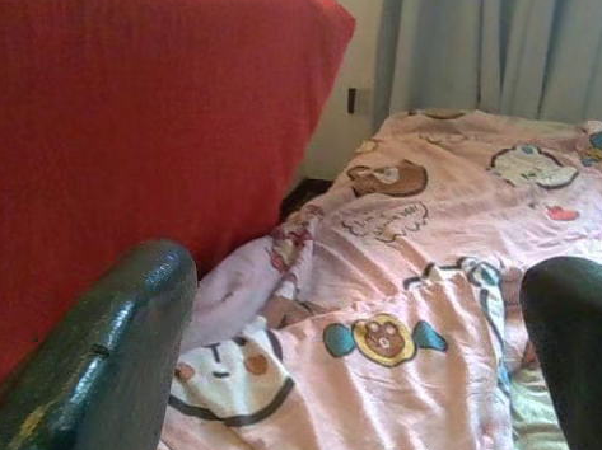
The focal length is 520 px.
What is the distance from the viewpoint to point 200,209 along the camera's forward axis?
61.1cm

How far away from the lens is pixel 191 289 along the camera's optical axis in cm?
10.2

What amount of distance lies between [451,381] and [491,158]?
27.60 inches

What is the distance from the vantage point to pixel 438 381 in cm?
51.4

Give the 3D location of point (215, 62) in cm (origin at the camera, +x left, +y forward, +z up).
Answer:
(8.0, 49.1, 15.2)

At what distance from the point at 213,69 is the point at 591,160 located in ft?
3.04

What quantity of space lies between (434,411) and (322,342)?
0.13 metres

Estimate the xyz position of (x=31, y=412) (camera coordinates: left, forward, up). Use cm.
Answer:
(2.9, 5.6, -2.1)

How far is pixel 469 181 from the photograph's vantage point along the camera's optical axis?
99.4 cm

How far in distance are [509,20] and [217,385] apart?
1.24m

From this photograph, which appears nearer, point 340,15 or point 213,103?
point 213,103

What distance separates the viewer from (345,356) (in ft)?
1.72

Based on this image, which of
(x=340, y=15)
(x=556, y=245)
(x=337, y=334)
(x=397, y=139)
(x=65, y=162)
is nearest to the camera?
(x=65, y=162)

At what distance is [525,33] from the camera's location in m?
1.29

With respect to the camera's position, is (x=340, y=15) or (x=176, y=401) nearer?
(x=176, y=401)

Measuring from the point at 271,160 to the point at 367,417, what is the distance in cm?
36.7

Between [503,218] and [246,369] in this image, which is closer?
[246,369]

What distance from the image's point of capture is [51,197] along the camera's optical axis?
0.40 meters

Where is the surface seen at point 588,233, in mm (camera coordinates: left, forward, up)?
(-481, 832, -14)

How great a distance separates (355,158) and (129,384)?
42.00 inches

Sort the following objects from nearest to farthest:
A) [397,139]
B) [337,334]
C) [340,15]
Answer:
[337,334] → [340,15] → [397,139]

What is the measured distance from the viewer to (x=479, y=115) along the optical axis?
1265mm

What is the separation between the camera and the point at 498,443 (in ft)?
1.56
